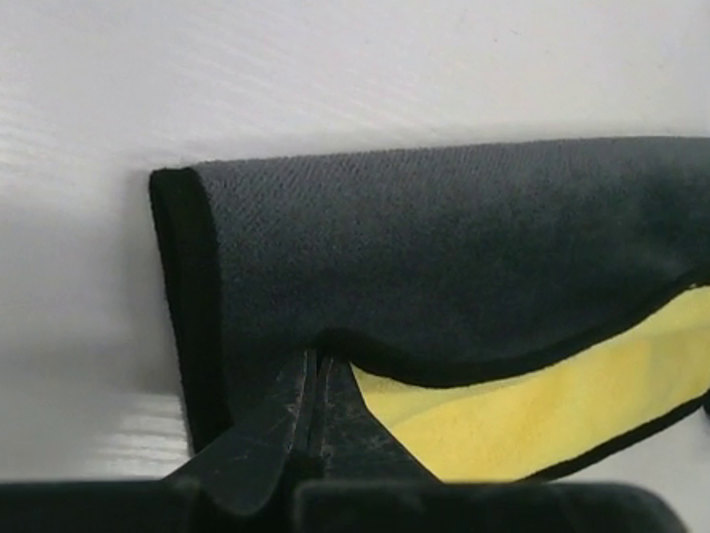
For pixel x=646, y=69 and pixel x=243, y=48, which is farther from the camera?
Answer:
Pixel x=646, y=69 sits farther back.
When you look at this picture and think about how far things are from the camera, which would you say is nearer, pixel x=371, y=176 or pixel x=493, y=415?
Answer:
The nearer one is pixel x=371, y=176.
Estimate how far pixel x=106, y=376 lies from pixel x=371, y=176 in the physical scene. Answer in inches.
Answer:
Somewhere around 3.8 inches.
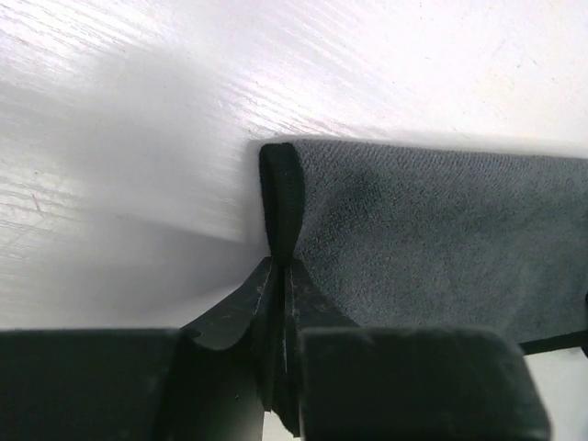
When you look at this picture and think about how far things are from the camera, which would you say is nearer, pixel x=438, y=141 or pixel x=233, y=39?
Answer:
The nearer one is pixel x=233, y=39.
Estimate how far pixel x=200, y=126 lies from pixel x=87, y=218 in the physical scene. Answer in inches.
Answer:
Somewhere around 1.8 inches.
